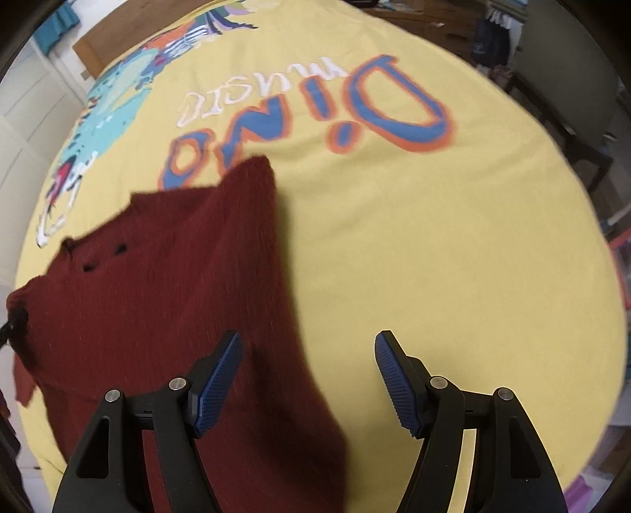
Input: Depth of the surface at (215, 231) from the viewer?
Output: 180 millimetres
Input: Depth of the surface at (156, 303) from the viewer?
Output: 182 millimetres
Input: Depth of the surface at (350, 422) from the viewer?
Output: 145 millimetres
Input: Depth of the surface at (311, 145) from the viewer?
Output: 215 millimetres
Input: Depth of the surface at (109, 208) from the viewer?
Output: 252 millimetres
